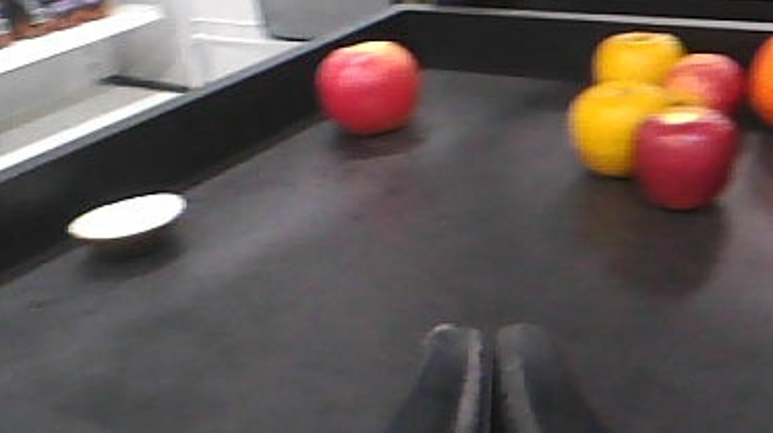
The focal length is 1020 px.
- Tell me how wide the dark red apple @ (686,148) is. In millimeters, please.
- About 73 millimeters, judging by the image.
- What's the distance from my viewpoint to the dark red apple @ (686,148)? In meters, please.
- The depth is 0.753 meters.
